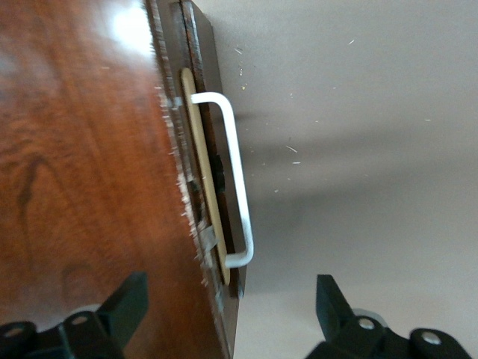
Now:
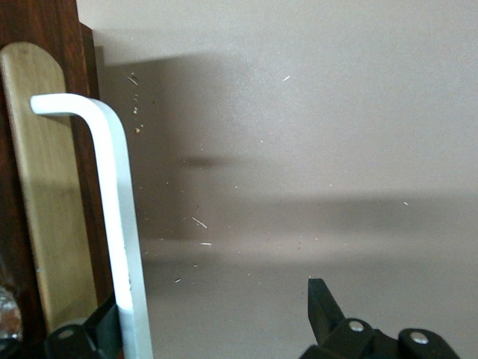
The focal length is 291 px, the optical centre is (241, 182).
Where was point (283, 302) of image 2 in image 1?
[348, 194]
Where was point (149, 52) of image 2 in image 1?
[250, 29]
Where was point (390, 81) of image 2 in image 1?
[420, 38]
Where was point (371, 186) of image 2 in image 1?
[406, 110]
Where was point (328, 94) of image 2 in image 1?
[379, 50]
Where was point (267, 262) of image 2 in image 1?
[337, 169]
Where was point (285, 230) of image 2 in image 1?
[350, 146]
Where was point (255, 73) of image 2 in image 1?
[329, 39]
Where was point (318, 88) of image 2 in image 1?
[372, 46]
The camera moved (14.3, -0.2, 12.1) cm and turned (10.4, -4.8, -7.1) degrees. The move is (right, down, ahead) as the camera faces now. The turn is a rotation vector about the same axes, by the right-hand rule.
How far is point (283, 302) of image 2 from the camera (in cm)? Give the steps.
Match in image 1: (348, 194)
Lens distortion: small
With the camera's turn undone = (348, 194) rotated by (-10.4, 4.8, 7.1) degrees = (374, 265)
Disparity in x = 374 − 283 = 91 px
Pixels from centre = 374 − 241 = 133 px
Depth = (focal length × move right − pixels from centre × move ahead) ÷ disparity = (291 × 14.3 − 133 × 12.1) ÷ 91 = (4161.3 − 1609.3) ÷ 91 = 2552 ÷ 91 = 28.0 cm
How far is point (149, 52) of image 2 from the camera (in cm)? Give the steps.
Match in image 1: (250, 29)
Lens distortion: small
With the camera's turn undone = (250, 29) rotated by (-10.4, 4.8, 7.1) degrees = (288, 94)
Disparity in x = 288 − 149 = 139 px
Pixels from centre = 288 − 241 = 47 px
Depth = (focal length × move right − pixels from centre × move ahead) ÷ disparity = (291 × 14.3 − 47 × 12.1) ÷ 139 = (4161.3 − 568.7) ÷ 139 = 3592.6 ÷ 139 = 25.8 cm
